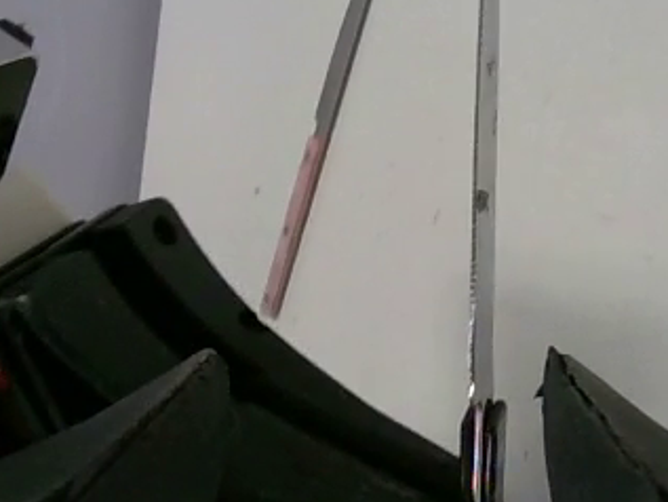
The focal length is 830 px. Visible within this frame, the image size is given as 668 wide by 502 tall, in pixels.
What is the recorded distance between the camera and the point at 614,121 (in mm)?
295

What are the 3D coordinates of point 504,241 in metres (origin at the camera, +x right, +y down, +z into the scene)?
(0.071, -0.004, 0.340)

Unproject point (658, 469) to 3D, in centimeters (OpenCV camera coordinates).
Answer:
(3.7, 2.5, 8.9)

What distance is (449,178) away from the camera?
14.80 inches

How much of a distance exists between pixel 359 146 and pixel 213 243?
19.5 cm

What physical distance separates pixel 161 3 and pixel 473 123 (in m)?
0.530

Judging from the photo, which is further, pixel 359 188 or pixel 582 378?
pixel 359 188

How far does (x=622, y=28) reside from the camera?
0.296 metres

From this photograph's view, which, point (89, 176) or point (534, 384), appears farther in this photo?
point (89, 176)

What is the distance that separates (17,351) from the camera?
18.5 centimetres

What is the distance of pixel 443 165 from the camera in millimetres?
382

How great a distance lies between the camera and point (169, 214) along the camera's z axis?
0.222 metres

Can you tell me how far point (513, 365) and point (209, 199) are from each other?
1.141 feet

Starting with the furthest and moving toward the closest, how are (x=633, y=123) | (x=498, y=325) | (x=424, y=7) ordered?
1. (x=424, y=7)
2. (x=498, y=325)
3. (x=633, y=123)

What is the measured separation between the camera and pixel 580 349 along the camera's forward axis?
0.976 ft

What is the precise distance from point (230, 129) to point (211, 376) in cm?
47.8

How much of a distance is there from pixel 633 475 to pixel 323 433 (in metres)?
0.121

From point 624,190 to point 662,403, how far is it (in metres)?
0.076

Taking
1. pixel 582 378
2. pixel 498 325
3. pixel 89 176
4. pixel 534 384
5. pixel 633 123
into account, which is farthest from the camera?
pixel 89 176

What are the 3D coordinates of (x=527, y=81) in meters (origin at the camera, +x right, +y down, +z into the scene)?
(0.080, -0.070, 0.337)

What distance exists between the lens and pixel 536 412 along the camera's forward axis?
1.030 feet

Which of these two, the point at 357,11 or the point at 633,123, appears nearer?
the point at 633,123

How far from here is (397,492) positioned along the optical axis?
19.2 centimetres
